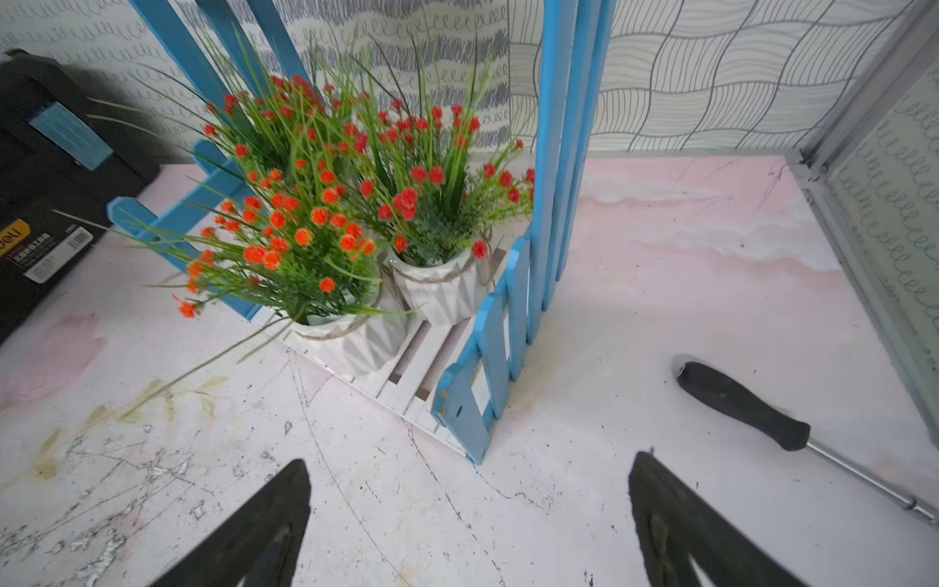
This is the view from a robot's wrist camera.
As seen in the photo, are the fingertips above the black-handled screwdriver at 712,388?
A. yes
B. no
B.
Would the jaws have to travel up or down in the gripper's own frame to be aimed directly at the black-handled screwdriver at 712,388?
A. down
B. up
A.
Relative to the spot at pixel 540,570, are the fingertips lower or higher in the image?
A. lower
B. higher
B.
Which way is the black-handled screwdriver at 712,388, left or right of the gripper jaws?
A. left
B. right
B.
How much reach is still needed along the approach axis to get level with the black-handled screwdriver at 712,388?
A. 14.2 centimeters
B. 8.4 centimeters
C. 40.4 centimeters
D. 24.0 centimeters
A.
